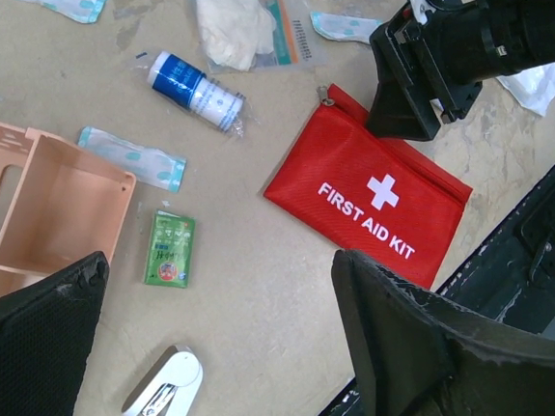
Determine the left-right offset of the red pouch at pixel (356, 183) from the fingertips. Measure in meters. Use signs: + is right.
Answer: +0.108
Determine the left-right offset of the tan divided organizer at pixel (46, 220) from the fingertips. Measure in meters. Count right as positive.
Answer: -0.150
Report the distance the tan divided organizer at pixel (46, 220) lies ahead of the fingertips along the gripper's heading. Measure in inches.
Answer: 4.6
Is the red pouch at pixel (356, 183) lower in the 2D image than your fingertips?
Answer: no
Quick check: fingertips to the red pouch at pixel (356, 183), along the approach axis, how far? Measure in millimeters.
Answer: 186
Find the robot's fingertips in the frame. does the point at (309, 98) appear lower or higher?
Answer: higher
